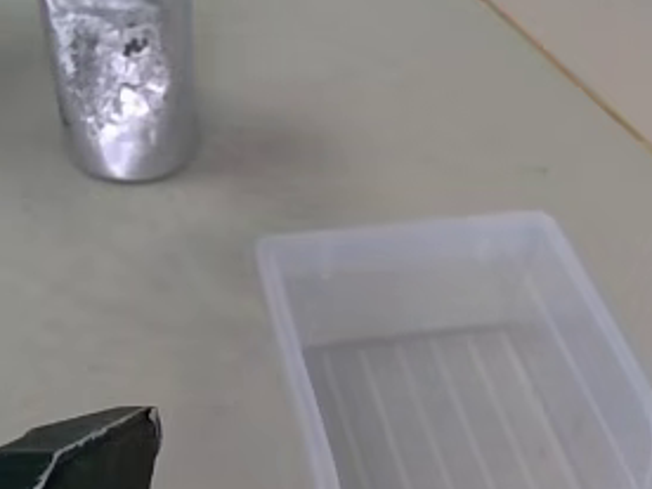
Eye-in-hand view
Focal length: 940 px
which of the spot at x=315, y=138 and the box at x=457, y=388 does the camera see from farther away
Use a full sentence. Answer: Out of the spot at x=315, y=138 and the box at x=457, y=388, the one further from the camera is the spot at x=315, y=138.
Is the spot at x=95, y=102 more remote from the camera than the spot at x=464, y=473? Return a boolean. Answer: True
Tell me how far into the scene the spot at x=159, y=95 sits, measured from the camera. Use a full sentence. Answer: The camera is separated from the spot at x=159, y=95 by 13.6 inches.
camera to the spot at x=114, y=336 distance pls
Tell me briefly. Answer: The scene depth at the spot at x=114, y=336 is 12.3 inches.
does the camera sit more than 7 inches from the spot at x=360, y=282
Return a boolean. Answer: True
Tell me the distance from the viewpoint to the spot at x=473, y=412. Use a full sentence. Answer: In camera coordinates, the spot at x=473, y=412 has a depth of 11.8 inches.
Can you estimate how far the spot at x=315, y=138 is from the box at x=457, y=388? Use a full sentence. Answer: The 3D distance between the box at x=457, y=388 and the spot at x=315, y=138 comes to 5.4 inches.
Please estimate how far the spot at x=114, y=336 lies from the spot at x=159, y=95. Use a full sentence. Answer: The spot at x=114, y=336 and the spot at x=159, y=95 are 3.6 inches apart.
